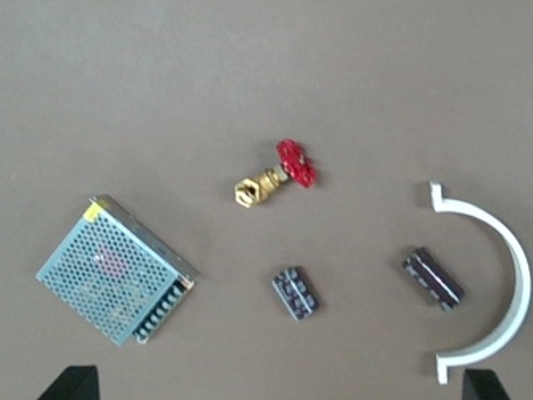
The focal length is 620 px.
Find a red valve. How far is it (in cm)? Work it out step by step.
Location: (299, 167)
Edge pixels: (283, 140), (308, 186)
Size in the image = sqrt((308 - 283)**2 + (186 - 140)**2) = 52 px
True size ~ 5.0 cm
Depth = focal length * true size / size in the image = 620 * 5.0 / 52 = 59.6 cm
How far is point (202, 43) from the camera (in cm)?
61.6
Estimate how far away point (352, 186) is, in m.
0.619
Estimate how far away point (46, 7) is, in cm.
62.1
